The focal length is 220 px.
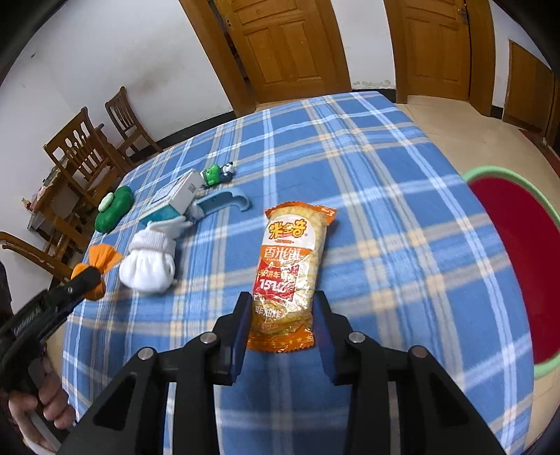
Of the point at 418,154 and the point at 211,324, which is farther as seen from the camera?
the point at 418,154

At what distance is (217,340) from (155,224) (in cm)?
13.5

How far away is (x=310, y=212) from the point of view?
0.450ft

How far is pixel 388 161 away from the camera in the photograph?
17.5cm

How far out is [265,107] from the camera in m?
1.69

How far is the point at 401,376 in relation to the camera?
0.06 metres

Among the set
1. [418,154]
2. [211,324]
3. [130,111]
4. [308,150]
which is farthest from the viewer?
[130,111]

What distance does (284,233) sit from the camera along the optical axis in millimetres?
133

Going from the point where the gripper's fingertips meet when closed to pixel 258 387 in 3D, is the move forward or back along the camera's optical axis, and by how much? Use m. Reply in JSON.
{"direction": "back", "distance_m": 0.020}

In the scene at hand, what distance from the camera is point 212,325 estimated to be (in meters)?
0.14

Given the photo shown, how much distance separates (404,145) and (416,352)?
204 mm

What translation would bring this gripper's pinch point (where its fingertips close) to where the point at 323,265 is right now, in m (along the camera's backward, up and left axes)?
(-0.012, 0.021, -0.027)

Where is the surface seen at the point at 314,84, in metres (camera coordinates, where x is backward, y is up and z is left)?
(-1.447, 1.353, -0.286)

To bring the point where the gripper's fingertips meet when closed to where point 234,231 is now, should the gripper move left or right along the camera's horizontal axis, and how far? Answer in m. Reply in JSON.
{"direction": "left", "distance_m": 0.041}

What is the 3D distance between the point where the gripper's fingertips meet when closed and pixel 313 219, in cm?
5.5

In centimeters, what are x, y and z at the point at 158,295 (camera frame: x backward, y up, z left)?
(-17.1, -4.8, 11.3)

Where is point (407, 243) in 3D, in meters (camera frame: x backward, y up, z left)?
(-0.129, 0.000, -0.087)

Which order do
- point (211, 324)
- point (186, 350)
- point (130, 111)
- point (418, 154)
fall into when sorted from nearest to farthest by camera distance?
point (186, 350)
point (211, 324)
point (418, 154)
point (130, 111)

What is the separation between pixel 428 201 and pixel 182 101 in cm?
209.1

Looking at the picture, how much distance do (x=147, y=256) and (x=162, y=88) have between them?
81.10 inches

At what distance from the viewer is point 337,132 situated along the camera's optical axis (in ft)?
0.72

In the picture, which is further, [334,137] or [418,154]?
[334,137]

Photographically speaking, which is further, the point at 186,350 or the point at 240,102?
the point at 240,102

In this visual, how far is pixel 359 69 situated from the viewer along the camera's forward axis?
42.83 inches

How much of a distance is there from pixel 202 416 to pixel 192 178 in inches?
7.77

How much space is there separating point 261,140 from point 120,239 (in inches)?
9.64

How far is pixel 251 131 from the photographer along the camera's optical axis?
28.6 centimetres
